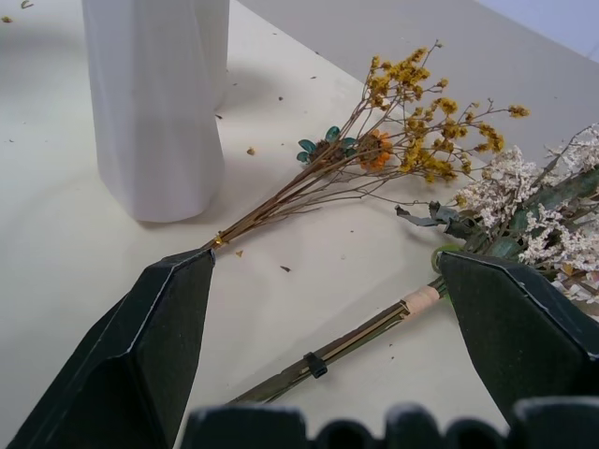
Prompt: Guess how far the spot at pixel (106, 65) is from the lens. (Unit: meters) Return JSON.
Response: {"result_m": 0.184}

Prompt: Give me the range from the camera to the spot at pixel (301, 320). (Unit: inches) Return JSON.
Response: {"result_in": 9.2}

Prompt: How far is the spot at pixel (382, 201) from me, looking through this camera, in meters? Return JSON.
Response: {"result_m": 0.311}

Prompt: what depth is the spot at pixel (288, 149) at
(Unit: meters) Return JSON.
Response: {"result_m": 0.327}

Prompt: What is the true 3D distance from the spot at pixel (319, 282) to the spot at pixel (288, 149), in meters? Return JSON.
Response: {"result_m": 0.131}

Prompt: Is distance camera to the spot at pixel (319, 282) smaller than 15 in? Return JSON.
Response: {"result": true}

